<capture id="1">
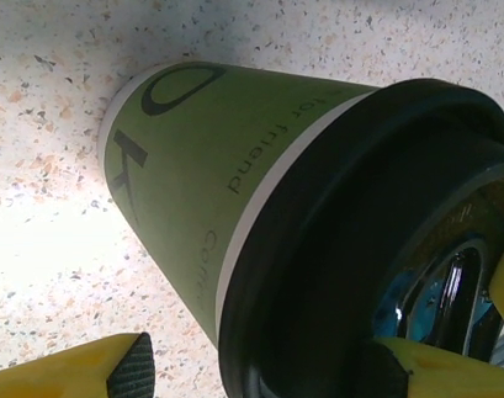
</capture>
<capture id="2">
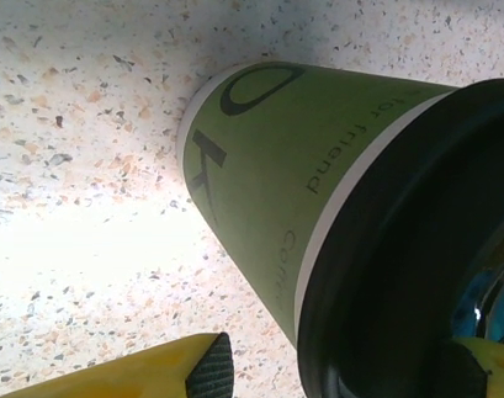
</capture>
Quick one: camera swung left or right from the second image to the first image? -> right
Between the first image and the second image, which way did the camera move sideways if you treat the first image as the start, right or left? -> left
